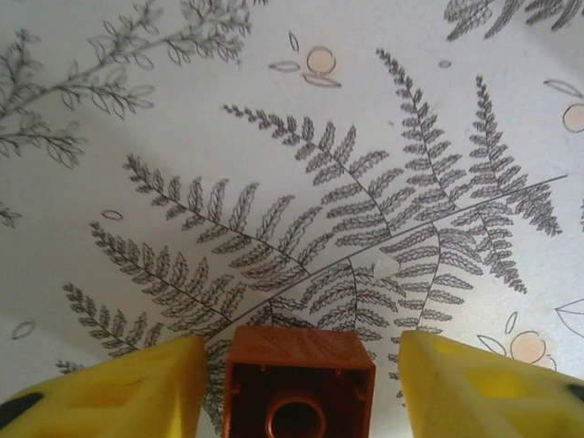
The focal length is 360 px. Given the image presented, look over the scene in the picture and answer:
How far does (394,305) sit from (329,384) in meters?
0.028

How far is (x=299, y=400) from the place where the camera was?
0.079 meters

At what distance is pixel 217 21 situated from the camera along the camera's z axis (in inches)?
3.63

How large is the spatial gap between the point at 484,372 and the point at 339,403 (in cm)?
3.4

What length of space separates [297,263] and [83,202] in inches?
2.30

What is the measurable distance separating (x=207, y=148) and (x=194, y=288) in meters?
0.037

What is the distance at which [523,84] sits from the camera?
0.097 meters

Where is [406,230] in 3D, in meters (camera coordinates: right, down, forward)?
(0.031, 0.003, 0.098)

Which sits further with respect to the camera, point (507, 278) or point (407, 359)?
point (507, 278)

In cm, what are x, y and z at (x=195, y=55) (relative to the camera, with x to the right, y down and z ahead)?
(-2.5, -4.2, 9.3)

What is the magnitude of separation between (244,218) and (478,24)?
8.2 cm

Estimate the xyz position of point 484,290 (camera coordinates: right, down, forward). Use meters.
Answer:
(0.055, 0.020, 0.100)

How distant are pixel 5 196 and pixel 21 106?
0.077 ft

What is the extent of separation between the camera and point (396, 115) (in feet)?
0.315

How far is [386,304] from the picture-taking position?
9.9 centimetres

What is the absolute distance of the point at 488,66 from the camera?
9.6cm

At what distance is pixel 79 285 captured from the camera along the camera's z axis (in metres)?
0.095

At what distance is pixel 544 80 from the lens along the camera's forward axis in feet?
0.319

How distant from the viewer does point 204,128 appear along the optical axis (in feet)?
0.308
